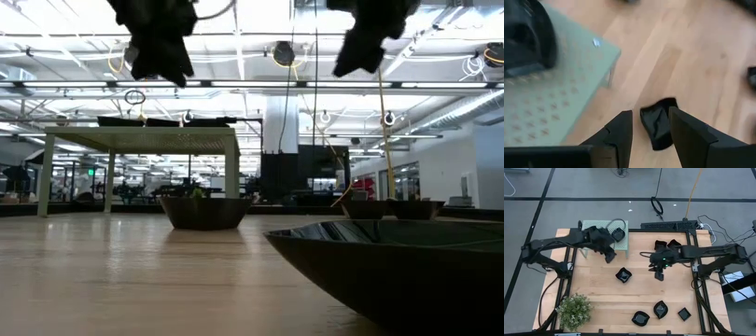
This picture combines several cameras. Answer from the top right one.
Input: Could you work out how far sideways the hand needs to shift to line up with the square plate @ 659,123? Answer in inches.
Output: Just about 1.5 inches right.
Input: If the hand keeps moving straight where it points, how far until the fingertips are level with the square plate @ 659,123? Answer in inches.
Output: 6.7 inches or so.
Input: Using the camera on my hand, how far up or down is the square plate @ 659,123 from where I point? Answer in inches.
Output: The square plate @ 659,123 is 4.9 inches down.
